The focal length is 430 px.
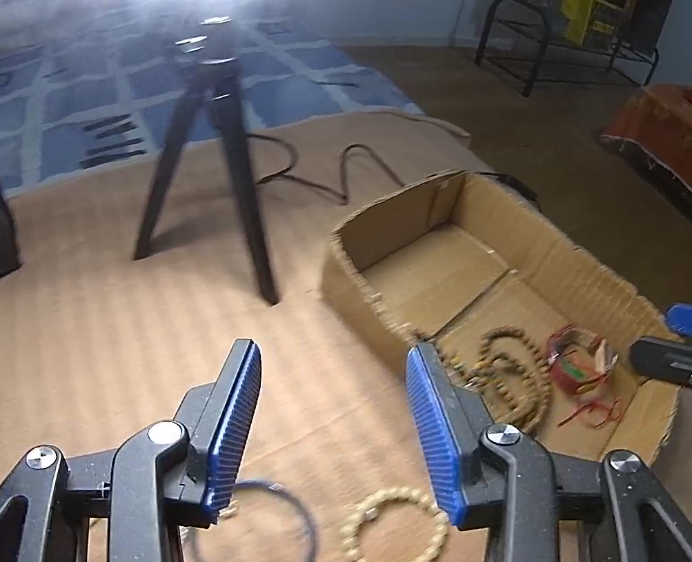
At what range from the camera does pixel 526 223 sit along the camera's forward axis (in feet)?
1.102

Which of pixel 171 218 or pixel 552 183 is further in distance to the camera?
pixel 552 183

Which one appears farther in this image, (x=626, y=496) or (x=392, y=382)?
(x=392, y=382)

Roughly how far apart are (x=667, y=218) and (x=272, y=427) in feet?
4.781

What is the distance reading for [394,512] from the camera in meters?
0.224

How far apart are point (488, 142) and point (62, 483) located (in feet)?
4.380

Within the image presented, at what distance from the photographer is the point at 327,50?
0.709 m

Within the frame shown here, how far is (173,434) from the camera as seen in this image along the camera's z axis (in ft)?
0.253

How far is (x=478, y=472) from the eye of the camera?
0.075 m

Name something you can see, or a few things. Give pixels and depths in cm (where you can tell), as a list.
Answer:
- cream bead bracelet [394, 531]
- tan bed cover [52, 348]: 25.1 cm
- dark thin bangle [256, 536]

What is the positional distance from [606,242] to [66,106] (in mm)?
1212

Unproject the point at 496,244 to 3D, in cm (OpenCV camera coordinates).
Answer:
(13.6, -3.1, 36.6)

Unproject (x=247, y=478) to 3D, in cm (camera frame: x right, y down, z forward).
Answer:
(-5.6, 11.7, 22.6)

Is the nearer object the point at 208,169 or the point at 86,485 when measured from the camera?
the point at 86,485

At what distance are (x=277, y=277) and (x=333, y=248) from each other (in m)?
0.076

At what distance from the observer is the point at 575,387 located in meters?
0.270

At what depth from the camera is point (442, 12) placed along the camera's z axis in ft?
5.465

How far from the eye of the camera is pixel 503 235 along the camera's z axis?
357 millimetres
